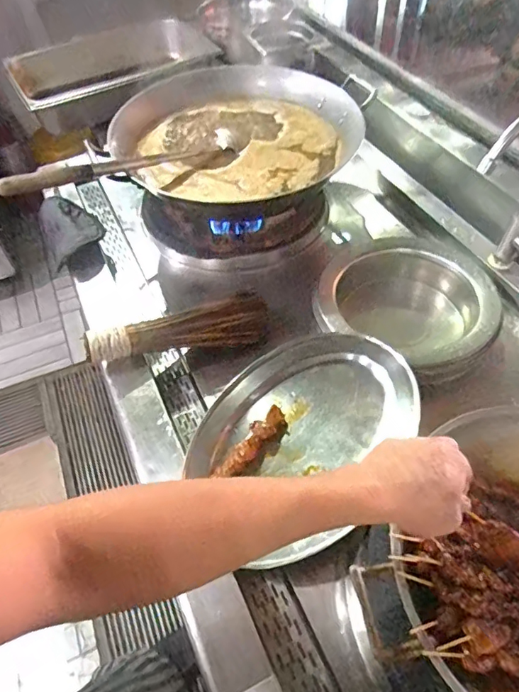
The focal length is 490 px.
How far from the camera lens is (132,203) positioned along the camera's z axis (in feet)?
3.480

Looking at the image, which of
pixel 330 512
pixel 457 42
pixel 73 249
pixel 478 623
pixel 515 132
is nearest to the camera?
pixel 330 512

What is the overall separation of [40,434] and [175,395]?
1.001m

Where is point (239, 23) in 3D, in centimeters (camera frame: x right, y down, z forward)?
(-5.5, -88.3, 134.3)

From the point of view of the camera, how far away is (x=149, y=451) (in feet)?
2.215

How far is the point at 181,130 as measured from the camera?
1.007 m

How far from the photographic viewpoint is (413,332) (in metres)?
0.873

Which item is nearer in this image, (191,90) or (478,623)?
(478,623)

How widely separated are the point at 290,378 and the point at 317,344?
2.64 inches

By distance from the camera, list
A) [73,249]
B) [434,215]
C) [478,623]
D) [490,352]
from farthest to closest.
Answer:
[434,215], [73,249], [490,352], [478,623]

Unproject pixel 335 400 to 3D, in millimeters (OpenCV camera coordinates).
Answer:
(110, 79, 712)

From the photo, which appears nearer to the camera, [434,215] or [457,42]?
[434,215]

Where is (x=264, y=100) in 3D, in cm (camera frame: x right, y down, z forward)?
(1.2, -53.2, 106.4)

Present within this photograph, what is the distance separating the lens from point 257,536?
0.372 metres

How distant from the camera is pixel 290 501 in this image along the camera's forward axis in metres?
0.381

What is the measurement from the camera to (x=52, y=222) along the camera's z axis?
2.917ft

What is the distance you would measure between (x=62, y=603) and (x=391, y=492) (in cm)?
25.2

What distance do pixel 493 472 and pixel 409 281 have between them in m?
0.384

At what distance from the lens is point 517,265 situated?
86.2 cm

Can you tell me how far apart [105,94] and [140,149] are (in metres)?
0.254

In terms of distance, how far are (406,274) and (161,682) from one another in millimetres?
751

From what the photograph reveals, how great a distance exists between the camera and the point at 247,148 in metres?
0.962

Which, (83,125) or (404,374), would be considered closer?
(404,374)
